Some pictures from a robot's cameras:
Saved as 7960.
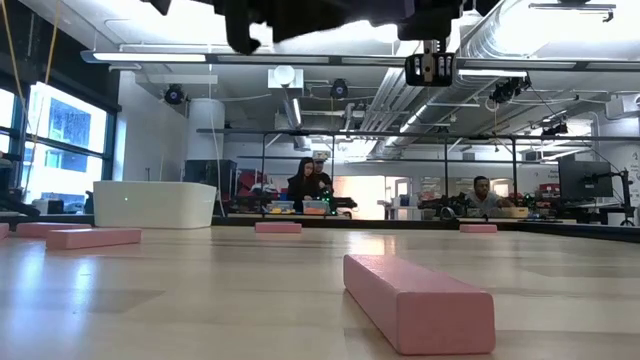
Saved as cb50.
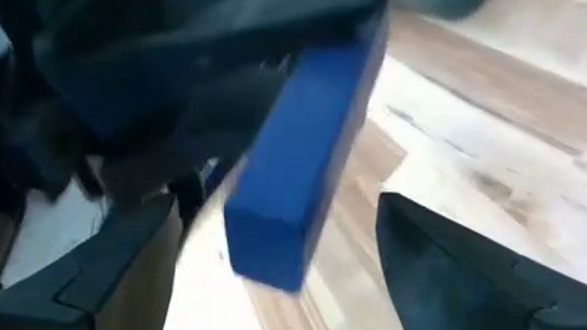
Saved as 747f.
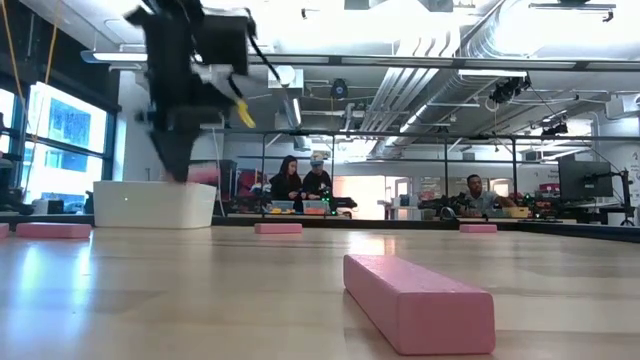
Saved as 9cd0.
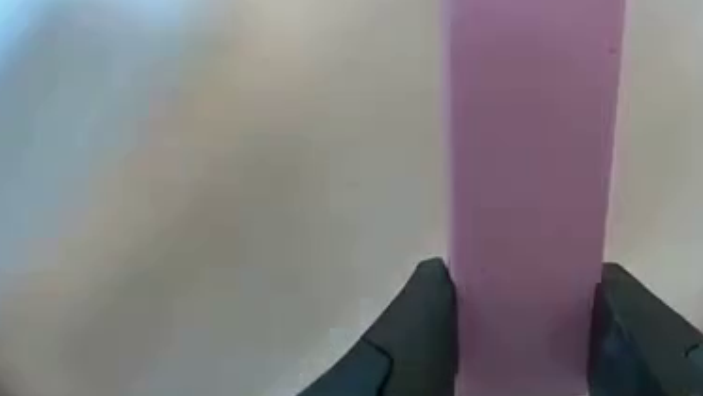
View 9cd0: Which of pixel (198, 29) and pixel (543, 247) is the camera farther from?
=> pixel (198, 29)
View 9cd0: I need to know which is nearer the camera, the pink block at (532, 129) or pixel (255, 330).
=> the pink block at (532, 129)
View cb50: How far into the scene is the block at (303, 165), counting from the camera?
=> 0.091 metres
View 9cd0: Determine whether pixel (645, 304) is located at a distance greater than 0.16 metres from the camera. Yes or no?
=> no
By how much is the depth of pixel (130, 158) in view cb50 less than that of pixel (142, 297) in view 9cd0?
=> 0.086 metres
